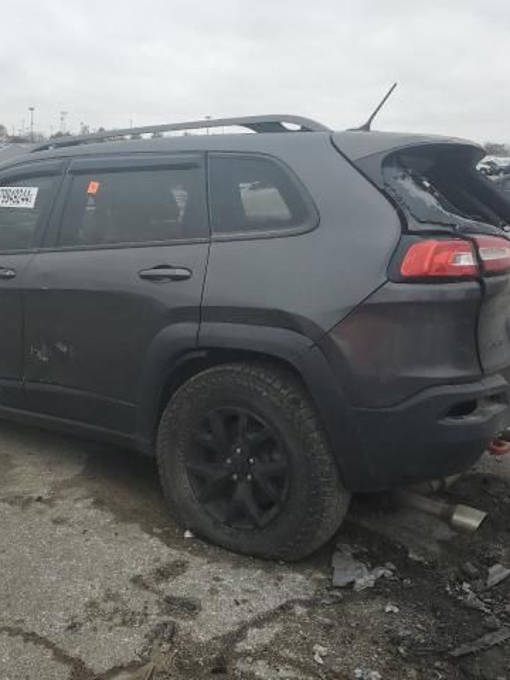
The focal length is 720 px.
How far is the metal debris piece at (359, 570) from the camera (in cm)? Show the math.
Edges: (330, 568), (392, 568)
Physical span ≈ 24.6 cm
Span in pixels = 392 − 330 = 62 px
Depth = focal length × physical span / span in pixels = 720 × 24.6 / 62 = 285.7 cm
